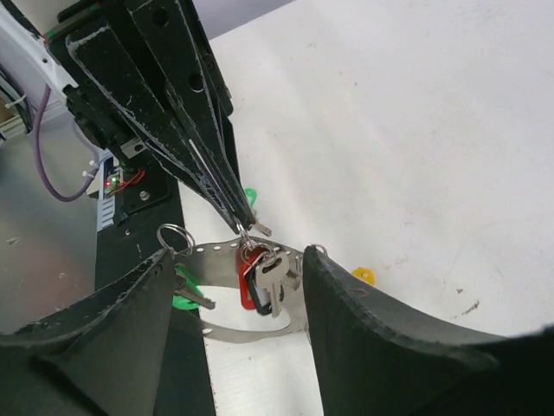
Question: how much further back is pixel column 293, row 177 compared to pixel column 409, row 288
I need it in cm.
Answer: 10.9 cm

Question: how much further back is pixel column 290, row 219 compared to pixel column 273, row 330
I need it in cm.
Answer: 6.7 cm

Question: how much further back is pixel column 432, row 205 compared to pixel column 510, row 293
I need it in cm.
Answer: 6.4 cm

Question: 20 cm — is pixel column 510, row 146 closer than that to the camera?
Answer: no

Question: Find the real distance, not the image one, between pixel column 293, row 177 and pixel column 273, row 330. I need it in cm.
Answer: 18.3 cm

Question: Straight-line distance, pixel column 510, row 146 to pixel column 432, row 205? I need it in cm.
Answer: 10.4 cm

Question: how far pixel column 290, row 219 from pixel column 409, row 288
I need it in cm.
Answer: 14.0 cm

